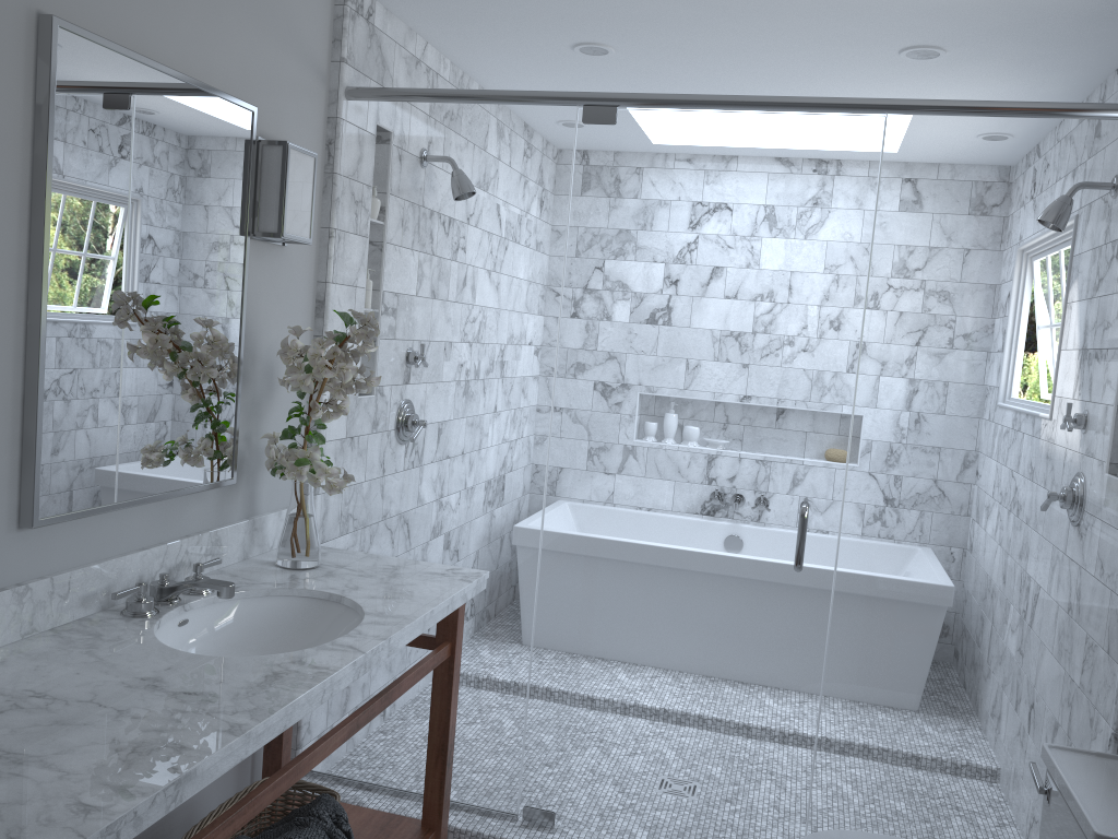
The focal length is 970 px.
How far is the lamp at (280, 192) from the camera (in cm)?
261.5
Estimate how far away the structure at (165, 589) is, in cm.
222.7
